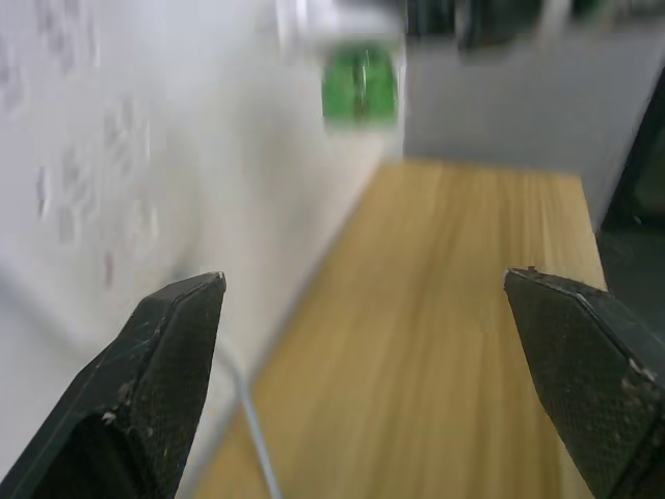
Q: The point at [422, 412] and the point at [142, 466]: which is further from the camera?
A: the point at [422, 412]
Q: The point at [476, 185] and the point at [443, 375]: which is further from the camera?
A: the point at [476, 185]
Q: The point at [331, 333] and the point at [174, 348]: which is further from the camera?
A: the point at [331, 333]
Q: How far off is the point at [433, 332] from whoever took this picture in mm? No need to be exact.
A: 395 millimeters
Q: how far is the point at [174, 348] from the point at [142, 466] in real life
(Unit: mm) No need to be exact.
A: 19 millimeters
